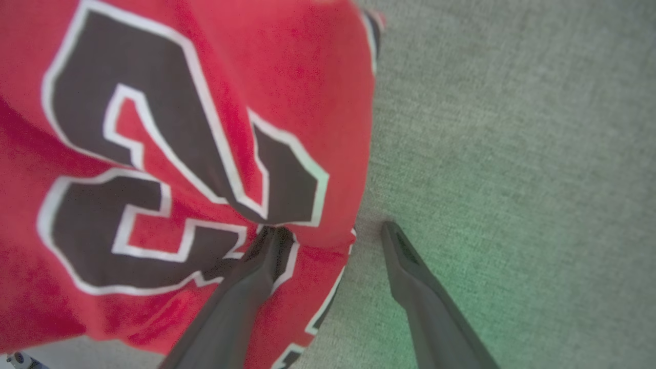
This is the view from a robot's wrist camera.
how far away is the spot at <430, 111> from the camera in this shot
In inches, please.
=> 3.5 in
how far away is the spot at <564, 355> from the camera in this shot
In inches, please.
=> 3.6 in
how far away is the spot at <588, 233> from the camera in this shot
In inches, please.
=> 3.4 in
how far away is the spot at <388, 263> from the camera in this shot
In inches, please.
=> 3.6 in
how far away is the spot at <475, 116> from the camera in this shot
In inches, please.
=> 3.5 in
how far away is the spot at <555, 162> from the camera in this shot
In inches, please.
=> 3.4 in
